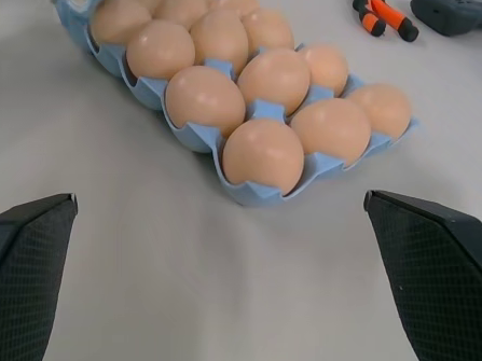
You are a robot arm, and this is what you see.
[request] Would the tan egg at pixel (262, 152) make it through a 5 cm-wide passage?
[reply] Yes
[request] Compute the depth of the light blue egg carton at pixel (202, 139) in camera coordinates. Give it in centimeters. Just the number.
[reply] 21.8
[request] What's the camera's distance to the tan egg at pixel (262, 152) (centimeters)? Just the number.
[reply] 20.3
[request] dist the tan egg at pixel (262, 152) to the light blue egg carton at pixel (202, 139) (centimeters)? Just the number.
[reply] 3.4
